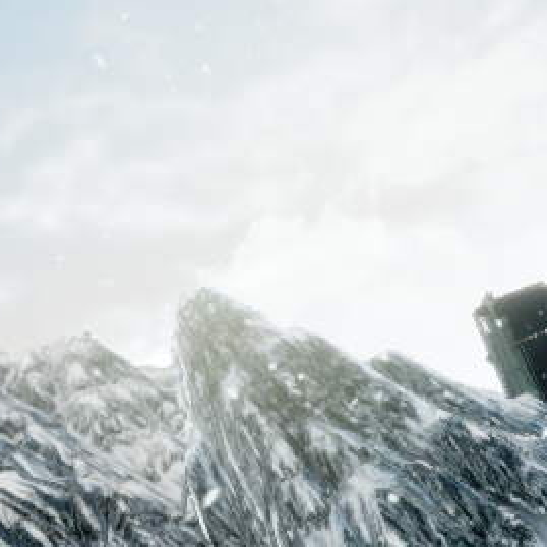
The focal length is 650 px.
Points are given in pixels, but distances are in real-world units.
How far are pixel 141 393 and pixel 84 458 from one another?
75.2 inches

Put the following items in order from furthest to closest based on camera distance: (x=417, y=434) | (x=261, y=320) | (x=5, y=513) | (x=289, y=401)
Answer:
(x=261, y=320) > (x=289, y=401) > (x=417, y=434) > (x=5, y=513)

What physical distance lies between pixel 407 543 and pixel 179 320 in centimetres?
467

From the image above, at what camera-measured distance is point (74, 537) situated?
17.3ft

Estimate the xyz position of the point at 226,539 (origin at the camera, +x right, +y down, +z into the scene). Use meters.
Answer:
(-0.40, 2.69, 7.37)

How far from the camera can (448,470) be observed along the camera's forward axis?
6265mm

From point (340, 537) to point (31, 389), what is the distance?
5520 millimetres

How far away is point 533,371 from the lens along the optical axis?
63.4 ft

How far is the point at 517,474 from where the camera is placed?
19.4 feet

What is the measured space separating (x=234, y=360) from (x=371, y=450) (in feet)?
7.75

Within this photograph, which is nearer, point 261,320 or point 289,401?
point 289,401

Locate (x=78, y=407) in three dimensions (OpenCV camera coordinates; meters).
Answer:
(-2.57, 1.75, 9.75)

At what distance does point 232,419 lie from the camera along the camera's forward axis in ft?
25.5

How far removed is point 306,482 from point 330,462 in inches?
11.8

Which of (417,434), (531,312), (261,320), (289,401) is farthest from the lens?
(531,312)

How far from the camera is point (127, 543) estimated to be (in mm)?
5606

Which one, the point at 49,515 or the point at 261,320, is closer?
the point at 49,515

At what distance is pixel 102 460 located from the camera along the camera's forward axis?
899 centimetres

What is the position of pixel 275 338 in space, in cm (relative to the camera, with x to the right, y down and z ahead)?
(9, 75, 829)

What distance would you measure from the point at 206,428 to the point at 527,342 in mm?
14159

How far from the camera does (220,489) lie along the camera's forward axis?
770 cm

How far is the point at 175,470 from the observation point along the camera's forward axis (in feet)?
29.9

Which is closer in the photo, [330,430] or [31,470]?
[31,470]
